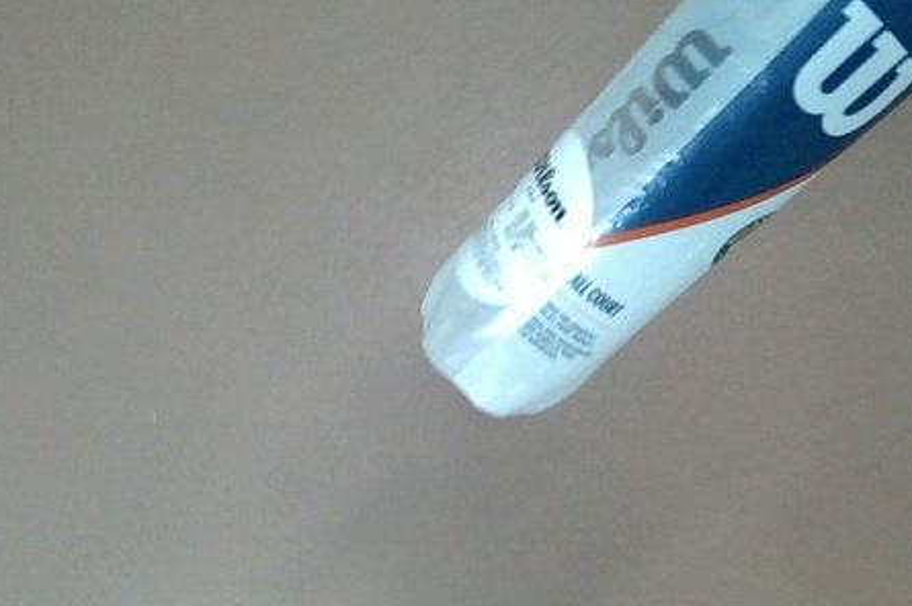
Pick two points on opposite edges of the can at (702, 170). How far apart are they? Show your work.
True size ≈ 6.8 cm
Edge pixels: (616, 78), (754, 226)
Size in the image = sqrt((754 - 616)^2 + (226 - 78)^2) = 202 px
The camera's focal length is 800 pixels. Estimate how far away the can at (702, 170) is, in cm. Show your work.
Depth = focal length * true size / size in the image = 800 * 6.8 / 202 = 26.9 cm
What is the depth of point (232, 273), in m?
0.406
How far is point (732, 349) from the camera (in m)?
0.346
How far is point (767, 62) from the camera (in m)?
0.231
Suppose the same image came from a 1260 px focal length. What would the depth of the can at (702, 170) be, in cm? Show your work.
Depth = focal length * true size / size in the image = 1260 * 6.8 / 202 = 42.4 cm
